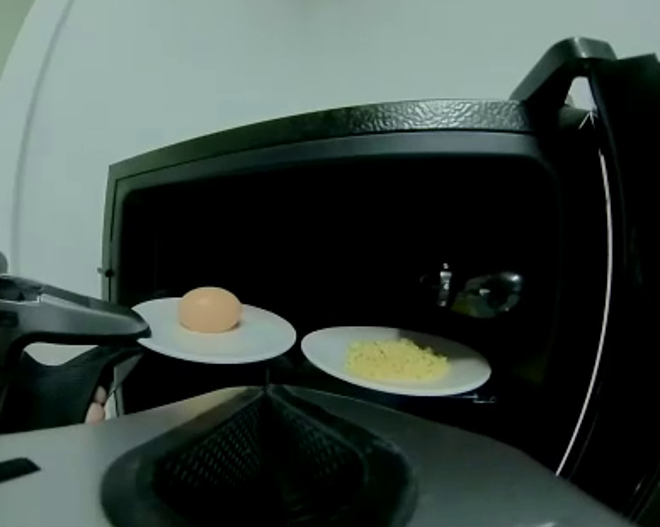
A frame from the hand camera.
From where this photo was taken, how far away is pixel column 92, row 92, in millimetres? Reply in plain English.
Its depth is about 375 mm.
Depth ordering question: pixel column 380, row 138 in front of pixel column 87, row 102 relative to the camera? True or false?
True
How far do you reckon pixel column 87, row 102 is from pixel column 116, row 269, in millimetres? Reply in plain English.
553 mm or so.
